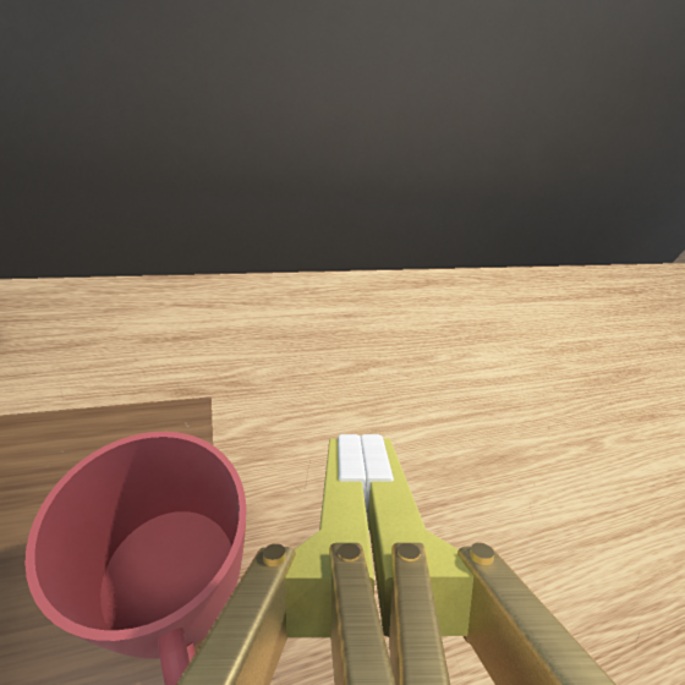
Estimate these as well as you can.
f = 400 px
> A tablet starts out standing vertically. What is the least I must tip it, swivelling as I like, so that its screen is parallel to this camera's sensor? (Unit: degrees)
46
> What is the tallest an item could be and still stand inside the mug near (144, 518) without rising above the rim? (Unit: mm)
93
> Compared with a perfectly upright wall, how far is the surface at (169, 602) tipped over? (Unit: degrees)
90
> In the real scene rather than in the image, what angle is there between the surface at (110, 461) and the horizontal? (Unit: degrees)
90
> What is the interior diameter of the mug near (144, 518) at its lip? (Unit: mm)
79
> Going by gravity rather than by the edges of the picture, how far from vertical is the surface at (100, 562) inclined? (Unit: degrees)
4
